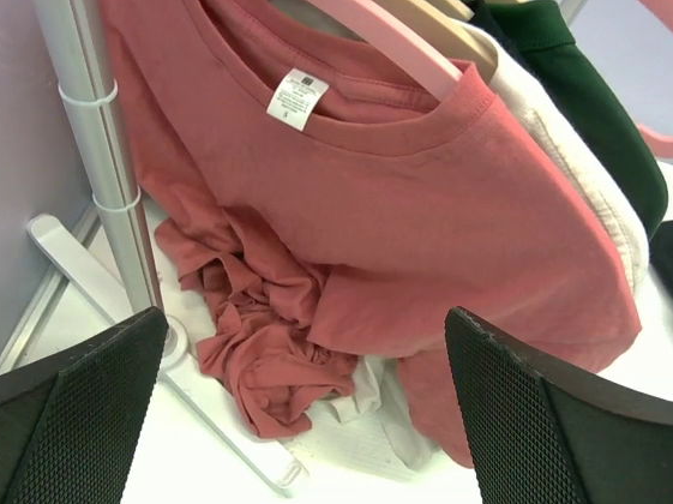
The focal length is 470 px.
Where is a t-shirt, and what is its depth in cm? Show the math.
Position in the image: (538, 33)
Edges: (506, 4), (667, 197)
Size in the image = √((667 - 506)² + (197 - 4)²) = 251 px
True size ≈ 14.2 cm
Distance from the camera = focal length · true size / size in the image = 470 · 14.2 / 251 = 26.6 cm
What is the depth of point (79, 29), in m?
0.158
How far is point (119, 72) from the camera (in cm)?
37.3
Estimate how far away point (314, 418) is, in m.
0.459
